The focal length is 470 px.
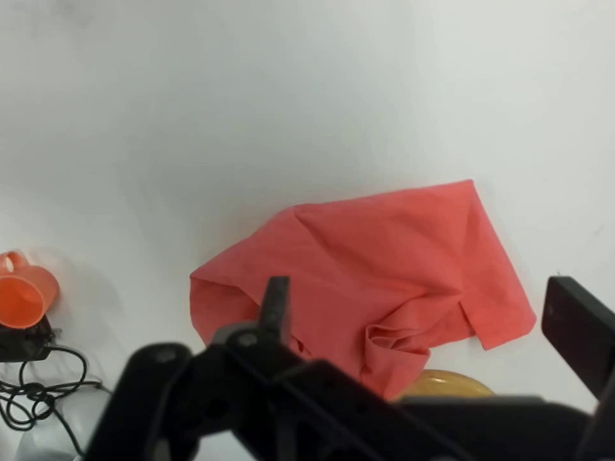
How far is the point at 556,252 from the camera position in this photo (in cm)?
42.0

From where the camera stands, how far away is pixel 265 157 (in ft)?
1.363

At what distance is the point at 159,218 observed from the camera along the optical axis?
0.464 m

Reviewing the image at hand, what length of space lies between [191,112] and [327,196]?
0.453 ft

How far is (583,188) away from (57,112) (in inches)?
17.92

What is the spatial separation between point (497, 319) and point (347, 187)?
19.8cm

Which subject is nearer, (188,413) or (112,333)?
(188,413)

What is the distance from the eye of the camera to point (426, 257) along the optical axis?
16.63 inches

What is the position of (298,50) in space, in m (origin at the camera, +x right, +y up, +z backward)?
(-0.007, 0.139, -0.364)

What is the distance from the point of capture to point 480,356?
0.493 meters

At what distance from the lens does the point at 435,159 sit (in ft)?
1.291

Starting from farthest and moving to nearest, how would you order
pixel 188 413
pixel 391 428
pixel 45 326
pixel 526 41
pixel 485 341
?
pixel 45 326, pixel 485 341, pixel 526 41, pixel 188 413, pixel 391 428

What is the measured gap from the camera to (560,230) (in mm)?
408

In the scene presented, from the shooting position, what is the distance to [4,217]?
0.491m

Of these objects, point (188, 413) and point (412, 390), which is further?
point (412, 390)

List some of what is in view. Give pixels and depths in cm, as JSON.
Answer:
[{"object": "sweatshirt", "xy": [386, 250], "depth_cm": 42.0}, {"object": "orange cup", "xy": [18, 296], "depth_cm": 51.1}]

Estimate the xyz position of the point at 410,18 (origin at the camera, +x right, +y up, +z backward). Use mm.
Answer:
(76, 155, -340)

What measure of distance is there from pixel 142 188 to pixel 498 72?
325 millimetres
